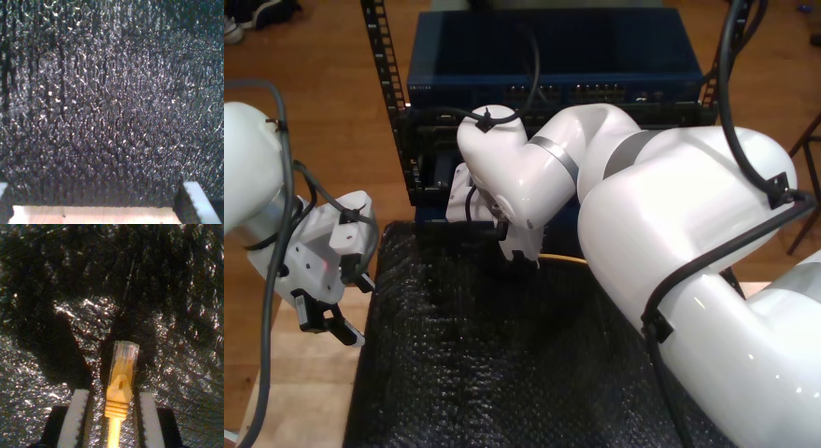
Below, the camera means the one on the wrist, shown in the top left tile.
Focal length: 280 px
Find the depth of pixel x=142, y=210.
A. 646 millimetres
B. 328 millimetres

B.

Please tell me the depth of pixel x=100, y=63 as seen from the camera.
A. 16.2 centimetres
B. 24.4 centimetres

B.

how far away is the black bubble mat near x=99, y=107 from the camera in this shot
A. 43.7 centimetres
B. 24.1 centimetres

B.

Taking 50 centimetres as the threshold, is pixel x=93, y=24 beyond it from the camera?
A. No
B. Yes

A.

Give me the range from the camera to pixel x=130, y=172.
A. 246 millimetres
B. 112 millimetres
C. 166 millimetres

A.

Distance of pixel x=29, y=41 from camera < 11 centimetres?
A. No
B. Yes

A.

